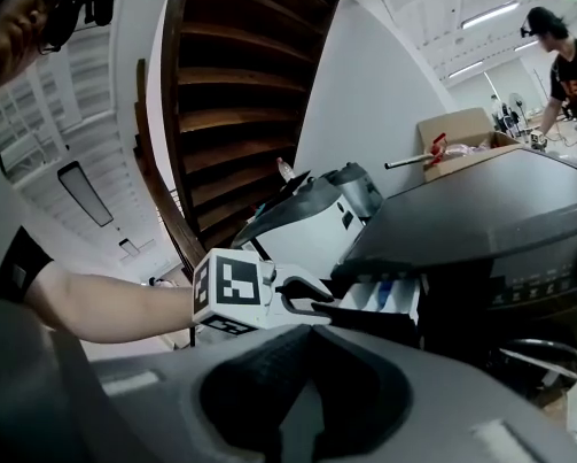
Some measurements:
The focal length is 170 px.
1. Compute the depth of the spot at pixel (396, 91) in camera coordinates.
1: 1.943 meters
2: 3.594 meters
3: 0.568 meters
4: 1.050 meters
4: 1.050 meters
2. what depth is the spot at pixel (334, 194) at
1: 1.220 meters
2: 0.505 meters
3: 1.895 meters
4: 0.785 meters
4: 0.785 meters
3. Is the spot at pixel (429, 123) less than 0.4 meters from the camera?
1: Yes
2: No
2: No
